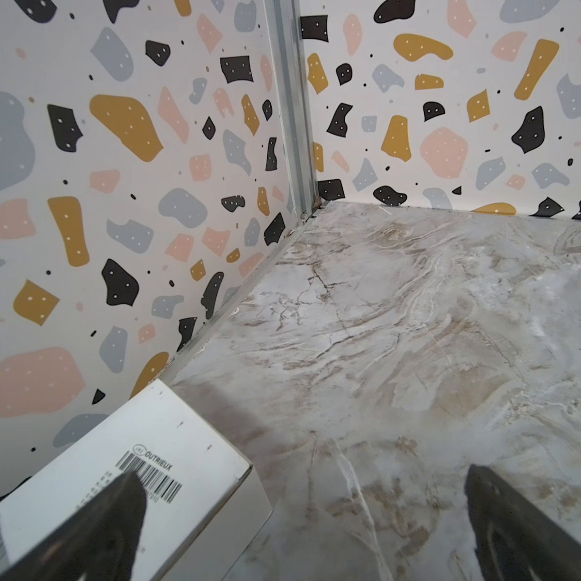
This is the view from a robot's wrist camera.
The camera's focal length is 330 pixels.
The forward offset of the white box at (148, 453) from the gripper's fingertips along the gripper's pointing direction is 2 inches.
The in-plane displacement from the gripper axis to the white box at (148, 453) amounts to 3 inches to the left and 2 inches down.
